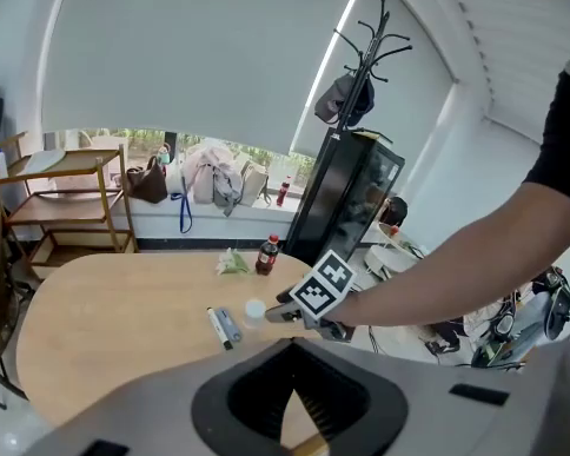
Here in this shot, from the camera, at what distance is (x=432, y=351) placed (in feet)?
3.24

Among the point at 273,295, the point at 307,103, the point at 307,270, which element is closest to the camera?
the point at 273,295

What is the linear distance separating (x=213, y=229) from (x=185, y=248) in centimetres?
26.0

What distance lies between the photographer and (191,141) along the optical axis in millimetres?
1091

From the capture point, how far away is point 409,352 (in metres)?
0.98

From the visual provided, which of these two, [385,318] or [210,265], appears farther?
[210,265]

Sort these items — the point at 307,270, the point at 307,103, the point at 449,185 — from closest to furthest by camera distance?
1. the point at 307,270
2. the point at 307,103
3. the point at 449,185

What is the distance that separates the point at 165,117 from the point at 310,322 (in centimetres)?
128.2

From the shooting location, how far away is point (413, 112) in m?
1.50

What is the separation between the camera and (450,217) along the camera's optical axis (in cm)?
194.2

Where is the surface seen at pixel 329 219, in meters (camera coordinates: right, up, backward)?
(0.284, 0.056, -1.130)

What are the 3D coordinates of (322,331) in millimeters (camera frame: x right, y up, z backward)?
(71, -197, -301)

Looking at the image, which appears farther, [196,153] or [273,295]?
[196,153]

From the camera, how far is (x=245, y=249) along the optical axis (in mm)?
1435

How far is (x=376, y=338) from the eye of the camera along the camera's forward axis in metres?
1.04

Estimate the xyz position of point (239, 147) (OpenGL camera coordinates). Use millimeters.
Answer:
(-332, 595, -1254)

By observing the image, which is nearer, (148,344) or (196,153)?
(148,344)

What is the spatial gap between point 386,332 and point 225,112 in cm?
191.7

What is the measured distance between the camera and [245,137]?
1.15 metres

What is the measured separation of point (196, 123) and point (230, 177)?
0.41m

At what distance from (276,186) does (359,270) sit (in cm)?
117.3

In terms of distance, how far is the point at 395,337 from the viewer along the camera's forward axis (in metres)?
1.08

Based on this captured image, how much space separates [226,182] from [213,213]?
23.1 cm
